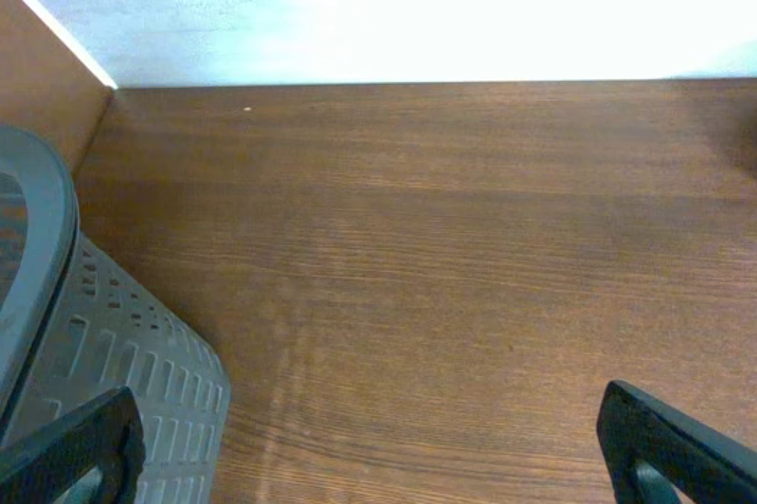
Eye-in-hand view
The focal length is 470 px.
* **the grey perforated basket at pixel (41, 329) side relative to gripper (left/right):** left
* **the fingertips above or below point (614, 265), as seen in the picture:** below
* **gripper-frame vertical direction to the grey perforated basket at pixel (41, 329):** down
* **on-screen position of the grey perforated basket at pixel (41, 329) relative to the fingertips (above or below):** above
